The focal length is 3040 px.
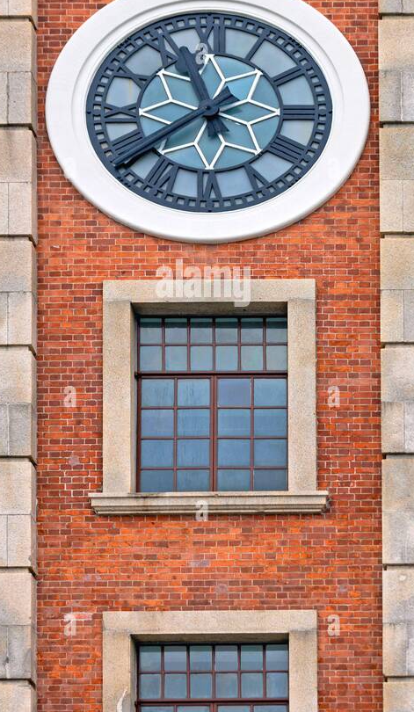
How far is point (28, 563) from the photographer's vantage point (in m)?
38.3

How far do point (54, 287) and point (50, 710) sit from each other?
5.52 meters

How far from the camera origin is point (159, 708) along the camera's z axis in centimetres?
3855

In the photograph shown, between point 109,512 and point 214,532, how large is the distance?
1.37m

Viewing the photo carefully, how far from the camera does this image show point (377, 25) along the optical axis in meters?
40.3

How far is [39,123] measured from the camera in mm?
40155

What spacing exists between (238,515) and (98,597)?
6.80ft

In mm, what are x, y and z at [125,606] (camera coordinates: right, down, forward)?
(-1038, 3175, 38596)

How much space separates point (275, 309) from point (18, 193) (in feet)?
12.0

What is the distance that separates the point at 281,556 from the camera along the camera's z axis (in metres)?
38.7

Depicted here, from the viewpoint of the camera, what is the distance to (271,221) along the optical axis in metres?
39.7

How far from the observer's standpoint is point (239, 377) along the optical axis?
39.6 meters

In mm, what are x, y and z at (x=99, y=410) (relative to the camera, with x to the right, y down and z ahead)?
(-1385, 709, 39226)

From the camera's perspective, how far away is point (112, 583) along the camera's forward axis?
127 ft

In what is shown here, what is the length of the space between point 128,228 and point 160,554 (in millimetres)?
4353

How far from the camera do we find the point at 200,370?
39.6m

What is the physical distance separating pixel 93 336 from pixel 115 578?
320cm

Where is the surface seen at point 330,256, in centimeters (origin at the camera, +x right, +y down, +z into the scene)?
(162, -130, 3971)
